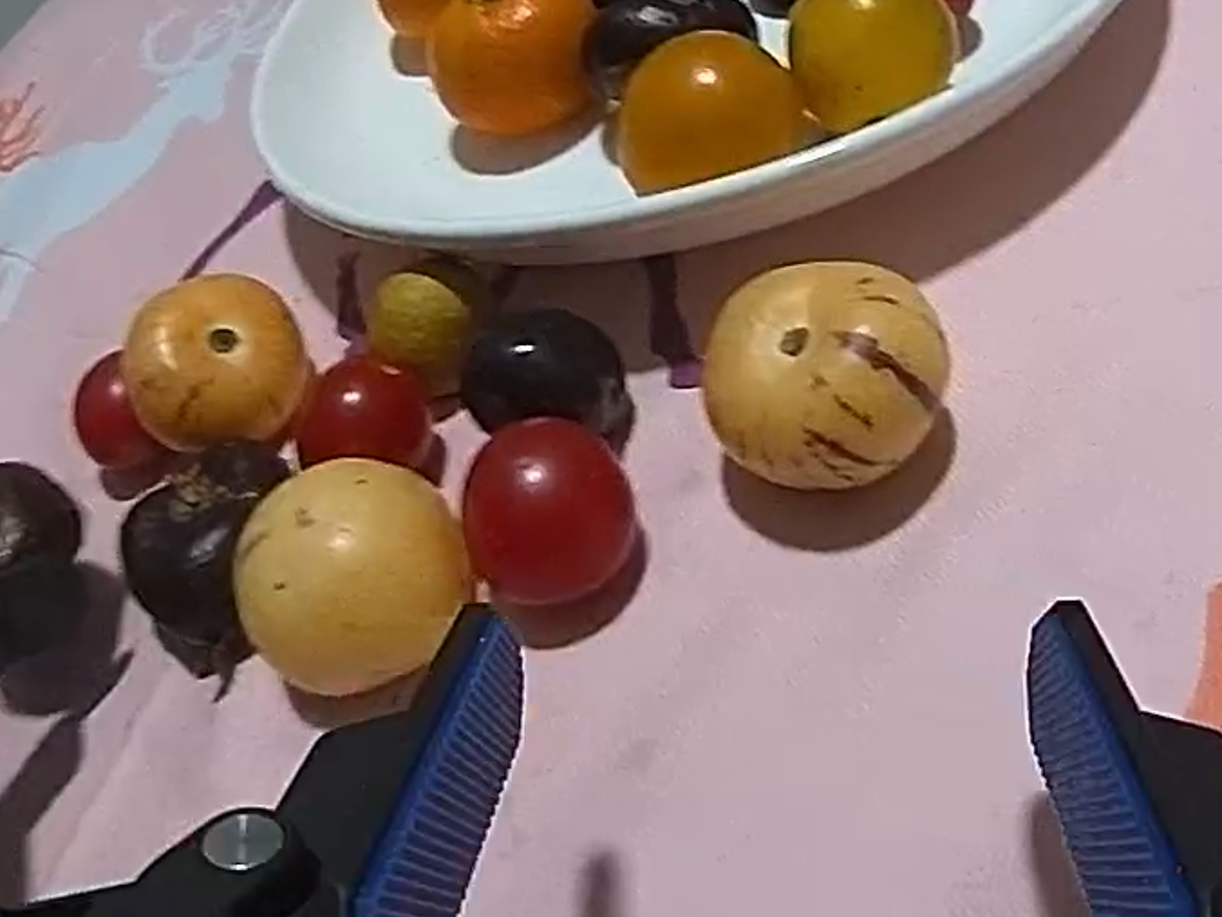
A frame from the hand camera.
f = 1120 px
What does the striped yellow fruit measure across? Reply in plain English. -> The striped yellow fruit: about 4.0 cm.
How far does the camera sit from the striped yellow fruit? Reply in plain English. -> 17.2 cm or so.
